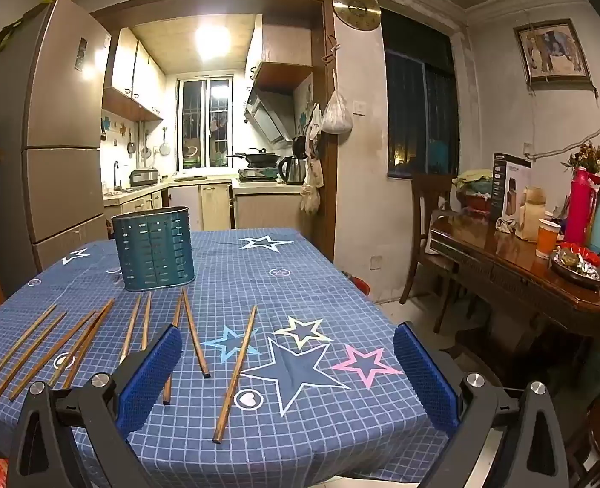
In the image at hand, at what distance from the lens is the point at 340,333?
0.328 meters

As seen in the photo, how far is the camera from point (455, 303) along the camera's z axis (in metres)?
1.746

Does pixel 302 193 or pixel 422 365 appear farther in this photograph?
pixel 302 193

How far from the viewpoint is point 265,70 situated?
1.605m

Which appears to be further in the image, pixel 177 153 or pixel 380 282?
pixel 177 153

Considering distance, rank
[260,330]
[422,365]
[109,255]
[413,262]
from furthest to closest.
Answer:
[413,262]
[109,255]
[260,330]
[422,365]

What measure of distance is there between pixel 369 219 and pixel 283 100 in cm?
136.5

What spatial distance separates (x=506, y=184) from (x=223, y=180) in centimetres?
276.4

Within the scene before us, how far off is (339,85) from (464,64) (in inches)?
53.30

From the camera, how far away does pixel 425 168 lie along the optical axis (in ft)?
5.770

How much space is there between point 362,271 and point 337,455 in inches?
62.71

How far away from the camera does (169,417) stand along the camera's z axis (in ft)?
0.596

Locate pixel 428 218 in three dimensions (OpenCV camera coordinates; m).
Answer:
(0.886, -0.174, 1.656)

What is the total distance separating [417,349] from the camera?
8.7 centimetres

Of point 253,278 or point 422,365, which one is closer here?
point 422,365

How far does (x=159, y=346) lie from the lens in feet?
0.282

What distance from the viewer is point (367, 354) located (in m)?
0.284

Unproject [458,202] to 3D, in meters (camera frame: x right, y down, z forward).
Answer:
(1.238, -0.326, 1.763)

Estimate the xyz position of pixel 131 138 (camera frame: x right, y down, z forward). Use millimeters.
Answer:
(-2091, -1346, 2610)

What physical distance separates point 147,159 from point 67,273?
123.03 inches

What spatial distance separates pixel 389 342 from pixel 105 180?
2.737m

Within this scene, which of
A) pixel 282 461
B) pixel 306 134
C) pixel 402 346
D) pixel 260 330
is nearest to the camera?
pixel 402 346

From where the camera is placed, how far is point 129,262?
0.403m
